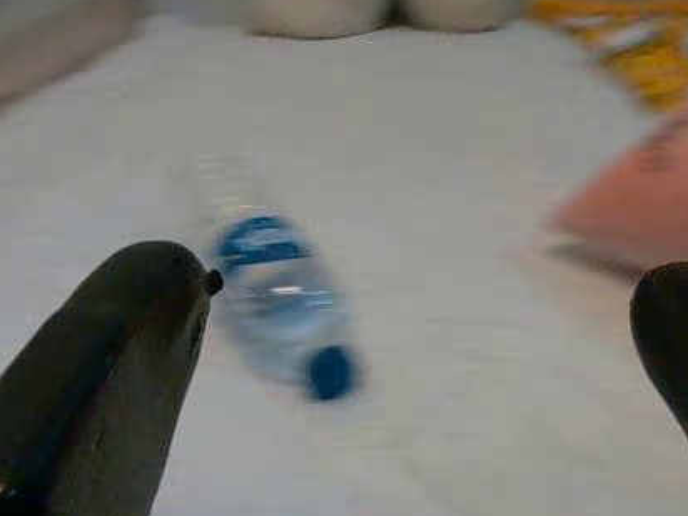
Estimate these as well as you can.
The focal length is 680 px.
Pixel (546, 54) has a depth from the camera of 0.98 m.
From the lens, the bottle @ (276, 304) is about 0.38 m away.
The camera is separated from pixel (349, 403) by 0.34 m.
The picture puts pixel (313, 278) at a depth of 0.40 m.
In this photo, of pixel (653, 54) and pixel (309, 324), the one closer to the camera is pixel (309, 324).
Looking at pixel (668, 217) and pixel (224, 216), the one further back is pixel (224, 216).
